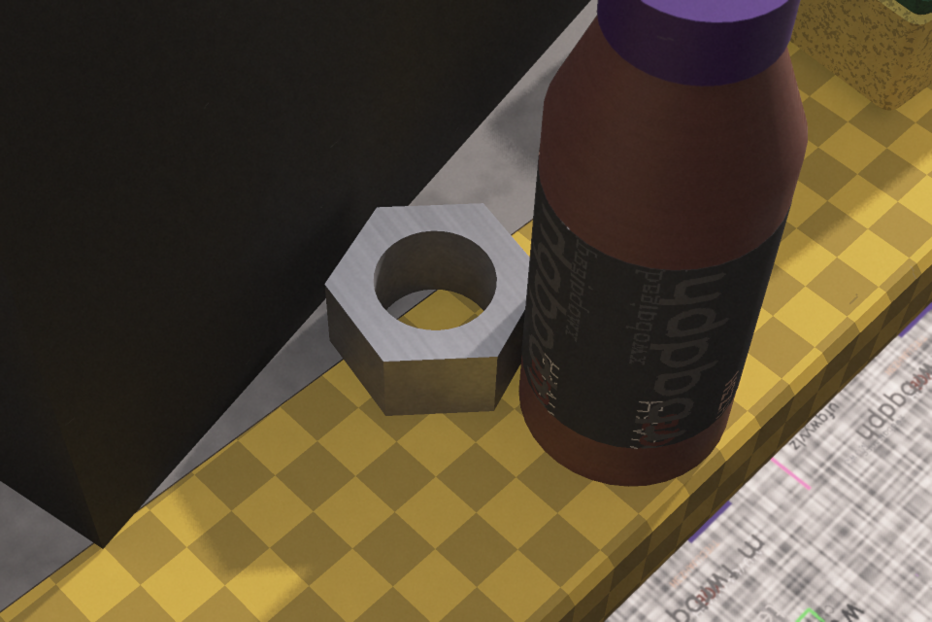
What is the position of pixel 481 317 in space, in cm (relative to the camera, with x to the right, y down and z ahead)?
(0.3, 0.1, 32.0)

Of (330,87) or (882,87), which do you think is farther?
(882,87)

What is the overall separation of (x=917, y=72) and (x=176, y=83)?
0.192 metres

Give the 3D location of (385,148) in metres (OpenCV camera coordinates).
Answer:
(-0.017, -0.034, 0.336)

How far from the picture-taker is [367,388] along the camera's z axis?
332 mm

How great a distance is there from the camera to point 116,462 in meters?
0.299

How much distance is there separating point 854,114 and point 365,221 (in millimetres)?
122

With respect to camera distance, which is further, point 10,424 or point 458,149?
point 458,149

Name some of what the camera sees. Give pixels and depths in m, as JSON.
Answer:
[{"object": "nut", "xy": [424, 262], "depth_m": 0.341}]

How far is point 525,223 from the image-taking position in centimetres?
36.0

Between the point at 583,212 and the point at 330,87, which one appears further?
the point at 330,87

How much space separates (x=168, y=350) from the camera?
29.5 centimetres

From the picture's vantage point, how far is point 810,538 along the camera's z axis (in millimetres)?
1233

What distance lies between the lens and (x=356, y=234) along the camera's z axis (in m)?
0.345

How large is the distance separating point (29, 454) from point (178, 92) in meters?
0.080

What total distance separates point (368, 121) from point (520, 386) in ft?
0.202

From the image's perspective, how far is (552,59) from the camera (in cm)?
38.9

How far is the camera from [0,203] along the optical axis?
23.0 cm
